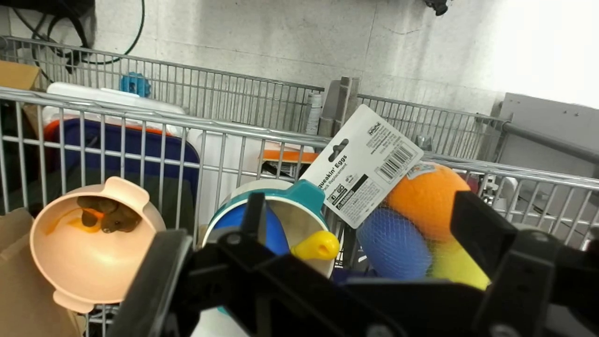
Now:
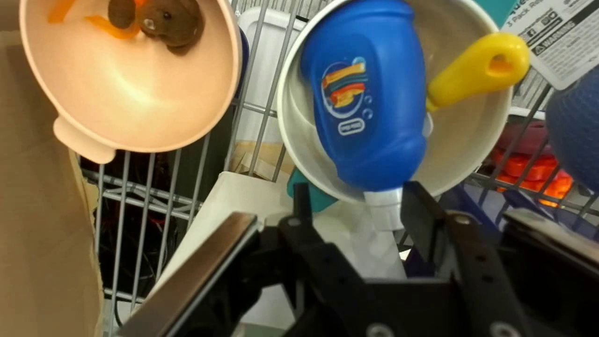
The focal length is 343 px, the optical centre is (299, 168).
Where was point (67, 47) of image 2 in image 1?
[57, 244]
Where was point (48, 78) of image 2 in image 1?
[47, 268]
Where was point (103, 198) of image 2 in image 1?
[89, 323]
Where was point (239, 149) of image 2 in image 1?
hidden
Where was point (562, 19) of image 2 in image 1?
[347, 189]
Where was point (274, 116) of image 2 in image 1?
hidden
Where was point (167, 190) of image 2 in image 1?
hidden
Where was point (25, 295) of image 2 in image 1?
out of view
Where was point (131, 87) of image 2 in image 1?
[100, 254]
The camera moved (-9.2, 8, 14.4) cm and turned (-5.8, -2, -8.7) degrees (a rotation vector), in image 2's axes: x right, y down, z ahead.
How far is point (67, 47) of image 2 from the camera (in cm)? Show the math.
In image 1: (57, 244)
Lens distortion: small
Without the rotation = (57, 244) rotated by (5.8, 2, 8.7) degrees = (71, 172)
Disparity in y = 172 - 47 = 125 px
Pixels from centre = 172 - 168 = 4 px
Depth = (focal length × move down - pixels from centre × move ahead) / disparity = (343 × 8 - 4 × 14.4) / 125 = (2744 - 57.6) / 125 = 2686.4 / 125 = 21.5 cm
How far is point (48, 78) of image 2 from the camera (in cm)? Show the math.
In image 1: (47, 268)
Lens distortion: small
Without the rotation = (47, 268) rotated by (5.8, 2, 8.7) degrees = (60, 193)
Disparity in y = 193 - 78 = 115 px
Pixels from centre = 193 - 168 = 25 px
Depth = (focal length × move down - pixels from centre × move ahead) / disparity = (343 × 8 - 25 × 14.4) / 115 = (2744 - 360) / 115 = 2384 / 115 = 20.7 cm
